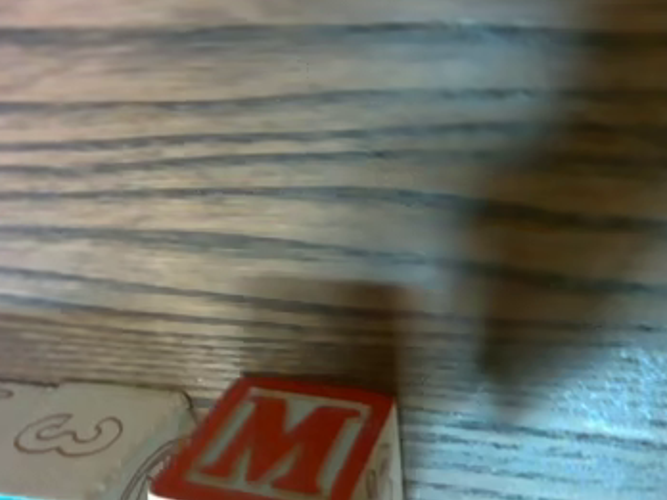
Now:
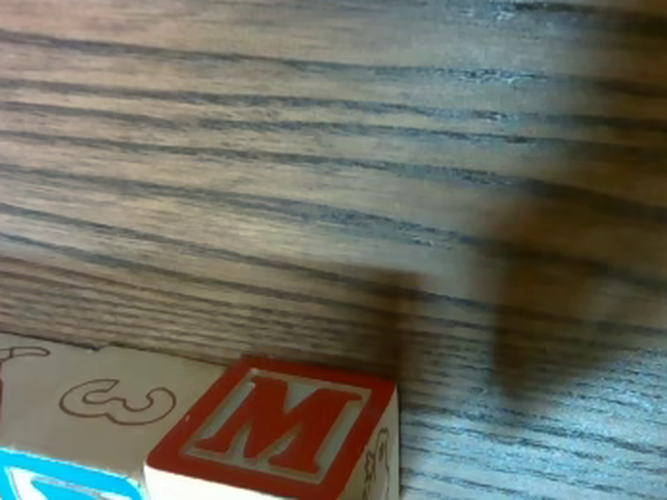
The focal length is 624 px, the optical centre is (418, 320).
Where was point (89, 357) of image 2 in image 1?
[48, 394]
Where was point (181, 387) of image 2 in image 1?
[128, 415]
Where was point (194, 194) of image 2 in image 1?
[103, 234]
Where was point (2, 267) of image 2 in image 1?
out of view
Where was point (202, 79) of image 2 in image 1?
[88, 128]
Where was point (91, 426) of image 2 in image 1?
[41, 460]
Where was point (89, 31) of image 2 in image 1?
out of view
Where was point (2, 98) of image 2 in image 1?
out of view
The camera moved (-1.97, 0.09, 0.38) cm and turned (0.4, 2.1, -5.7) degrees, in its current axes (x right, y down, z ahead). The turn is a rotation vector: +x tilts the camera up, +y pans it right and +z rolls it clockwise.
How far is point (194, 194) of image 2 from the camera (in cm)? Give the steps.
Match in image 1: (103, 234)
Lens distortion: small
With the camera's turn undone = (103, 234) rotated by (-0.4, -2.1, 5.7) degrees = (84, 204)
Shift in x = 84 − 194 = -110 px
Pixels from centre = 84 − 418 = -334 px
Depth = (focal length × move right − pixels from centre × move ahead) / shift = (624 × (-1.97) − (-334) × 0.38) / (-110) = (-1229.28 − (-126.92)) / (-110) = -1102.36 / (-110) = 10.0 cm
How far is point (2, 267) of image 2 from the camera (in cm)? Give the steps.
Match in image 1: out of view, so can't triangulate
Depth ≈ 11.8 cm
